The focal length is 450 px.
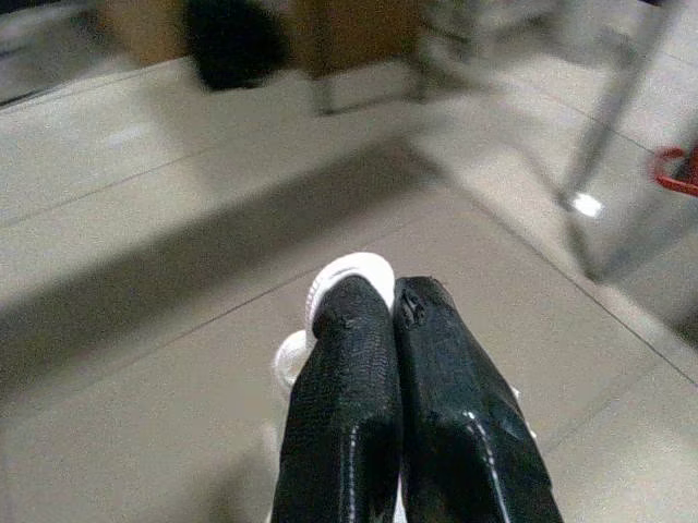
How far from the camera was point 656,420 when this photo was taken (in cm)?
82.0

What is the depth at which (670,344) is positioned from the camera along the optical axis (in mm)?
906

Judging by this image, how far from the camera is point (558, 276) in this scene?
98.1 centimetres

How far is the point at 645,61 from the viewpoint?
0.833m

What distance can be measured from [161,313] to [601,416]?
0.876m

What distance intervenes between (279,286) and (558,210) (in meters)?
0.697

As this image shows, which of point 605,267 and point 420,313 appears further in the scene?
point 605,267

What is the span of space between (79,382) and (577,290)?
1030 mm

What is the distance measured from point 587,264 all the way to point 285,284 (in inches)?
26.65

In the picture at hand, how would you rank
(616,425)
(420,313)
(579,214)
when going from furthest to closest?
(579,214)
(616,425)
(420,313)

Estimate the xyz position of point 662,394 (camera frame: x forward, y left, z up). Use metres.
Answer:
(0.846, -0.597, -0.245)

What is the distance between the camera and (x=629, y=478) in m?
0.763

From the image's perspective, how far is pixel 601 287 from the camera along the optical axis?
3.209ft

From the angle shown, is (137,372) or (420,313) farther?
(137,372)

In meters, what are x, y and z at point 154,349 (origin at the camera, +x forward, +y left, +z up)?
(0.866, 0.383, -0.161)

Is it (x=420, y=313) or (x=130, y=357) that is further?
(x=130, y=357)

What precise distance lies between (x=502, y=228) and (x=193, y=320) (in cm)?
72.4

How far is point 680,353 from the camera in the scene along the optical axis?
0.897m

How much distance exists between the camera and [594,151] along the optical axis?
0.987m

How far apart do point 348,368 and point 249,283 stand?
90.9 cm

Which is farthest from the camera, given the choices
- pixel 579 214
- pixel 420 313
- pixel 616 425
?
pixel 579 214

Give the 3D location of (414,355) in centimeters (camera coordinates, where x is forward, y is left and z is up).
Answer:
(6.8, -1.0, -1.4)

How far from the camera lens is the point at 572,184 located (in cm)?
108.0
